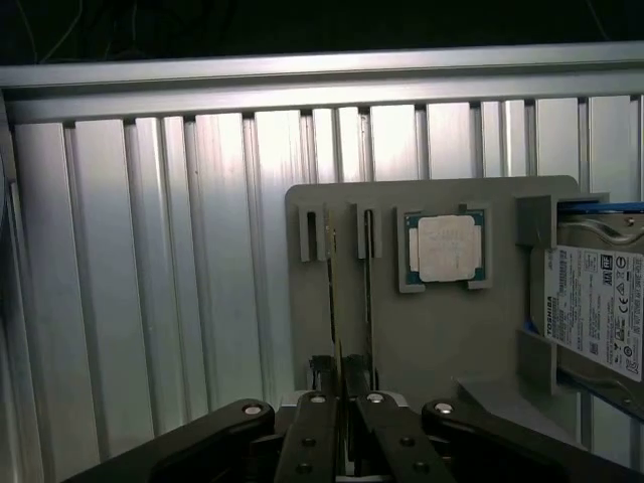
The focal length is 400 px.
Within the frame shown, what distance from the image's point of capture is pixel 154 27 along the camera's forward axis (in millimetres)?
1015

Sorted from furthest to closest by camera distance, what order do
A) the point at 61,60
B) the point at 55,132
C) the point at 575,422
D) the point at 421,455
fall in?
1. the point at 61,60
2. the point at 575,422
3. the point at 55,132
4. the point at 421,455

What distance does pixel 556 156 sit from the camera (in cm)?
28.3

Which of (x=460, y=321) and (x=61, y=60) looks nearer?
(x=460, y=321)

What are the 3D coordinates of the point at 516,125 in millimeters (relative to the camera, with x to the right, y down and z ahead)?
(140, -87, 281)

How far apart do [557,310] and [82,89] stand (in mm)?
339

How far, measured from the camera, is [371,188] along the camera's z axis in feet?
0.885

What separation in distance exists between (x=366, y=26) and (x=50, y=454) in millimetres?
1088

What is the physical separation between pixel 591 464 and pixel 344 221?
0.205 meters

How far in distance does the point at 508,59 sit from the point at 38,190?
33.7cm

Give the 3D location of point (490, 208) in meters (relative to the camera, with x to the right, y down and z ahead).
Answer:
(0.114, -0.025, 0.266)

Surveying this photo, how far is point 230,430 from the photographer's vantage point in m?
0.091

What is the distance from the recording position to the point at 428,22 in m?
1.039

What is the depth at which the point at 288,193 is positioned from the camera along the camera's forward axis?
0.267 metres

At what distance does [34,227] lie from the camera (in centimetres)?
26.7

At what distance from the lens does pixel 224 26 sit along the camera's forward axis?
39.90 inches

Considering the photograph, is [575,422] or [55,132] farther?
[575,422]

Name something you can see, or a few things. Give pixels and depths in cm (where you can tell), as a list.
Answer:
- labelled hard drive (595,313): 21.3 cm
- ram (340,364)
- square silver processor (445,246): 26.1 cm
- grey fixture (443,341): 27.8 cm
